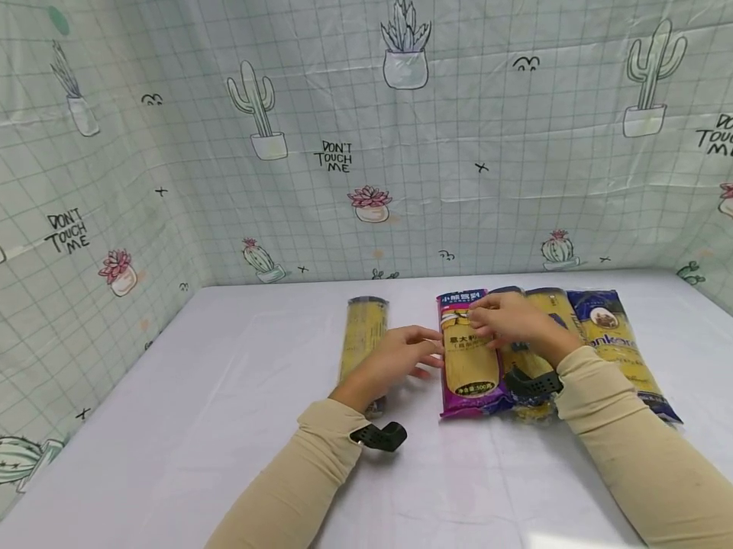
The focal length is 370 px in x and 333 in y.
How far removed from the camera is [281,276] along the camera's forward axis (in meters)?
0.834

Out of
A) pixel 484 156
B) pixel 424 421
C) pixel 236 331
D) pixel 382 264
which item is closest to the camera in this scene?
pixel 424 421

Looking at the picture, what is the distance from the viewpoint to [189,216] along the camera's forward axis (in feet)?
2.463

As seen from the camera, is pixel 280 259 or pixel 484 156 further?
pixel 280 259

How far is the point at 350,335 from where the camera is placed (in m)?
0.622

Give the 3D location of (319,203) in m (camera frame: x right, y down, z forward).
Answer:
(-0.090, -0.151, 0.714)

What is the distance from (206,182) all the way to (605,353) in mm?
746

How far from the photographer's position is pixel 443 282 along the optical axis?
2.558ft

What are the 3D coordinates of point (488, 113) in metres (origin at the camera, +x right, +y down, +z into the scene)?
(0.190, -0.279, 0.583)

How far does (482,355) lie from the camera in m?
0.555

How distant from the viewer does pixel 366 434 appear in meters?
0.418

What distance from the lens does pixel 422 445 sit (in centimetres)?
46.1

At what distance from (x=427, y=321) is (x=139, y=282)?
502 mm

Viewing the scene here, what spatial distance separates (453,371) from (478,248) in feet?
1.069

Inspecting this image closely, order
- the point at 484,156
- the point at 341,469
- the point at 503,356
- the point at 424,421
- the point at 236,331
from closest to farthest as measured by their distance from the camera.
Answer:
1. the point at 341,469
2. the point at 424,421
3. the point at 503,356
4. the point at 484,156
5. the point at 236,331

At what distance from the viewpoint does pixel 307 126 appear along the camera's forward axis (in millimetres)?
627

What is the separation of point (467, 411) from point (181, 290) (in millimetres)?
602

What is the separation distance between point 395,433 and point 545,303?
375mm

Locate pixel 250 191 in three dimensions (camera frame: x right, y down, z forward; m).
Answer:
(-0.221, -0.177, 0.714)

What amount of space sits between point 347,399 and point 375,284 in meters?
0.410

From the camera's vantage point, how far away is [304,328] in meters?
0.695

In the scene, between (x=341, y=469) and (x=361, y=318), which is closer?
(x=341, y=469)

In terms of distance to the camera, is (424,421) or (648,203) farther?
(648,203)
